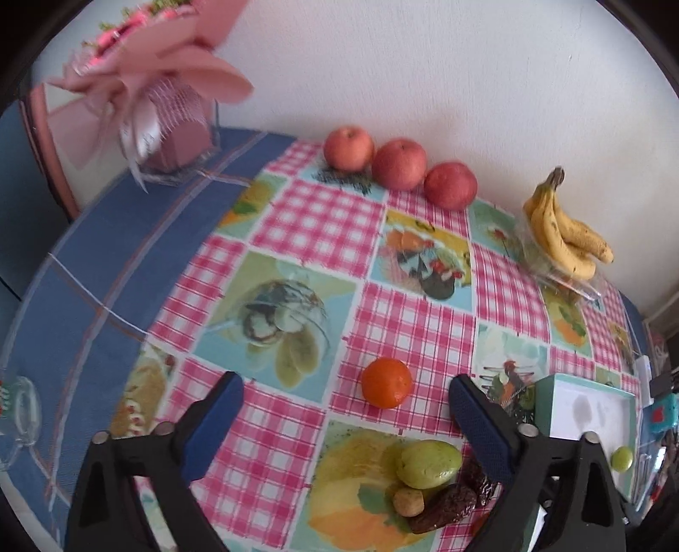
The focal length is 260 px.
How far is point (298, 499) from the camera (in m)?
0.144
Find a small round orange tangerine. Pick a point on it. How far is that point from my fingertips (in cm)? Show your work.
Where the fingertips would meet: at (343, 367), depth ≈ 13.1 cm
Small round orange tangerine: at (385, 380), depth ≈ 17.2 cm
Ahead = object depth − fingertip depth = 17.2 − 13.1 = 4.1 cm
Right of the fingertips ≈ 2.9 cm
Down from the fingertips ≈ 2.1 cm
Distance = √(ahead² + right² + down²) = √(4.1² + 2.9² + 2.1²) = 5.4 cm
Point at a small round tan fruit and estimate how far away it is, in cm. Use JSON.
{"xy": [408, 501], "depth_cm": 13.8}
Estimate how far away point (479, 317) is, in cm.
24.4
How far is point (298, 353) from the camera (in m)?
0.201
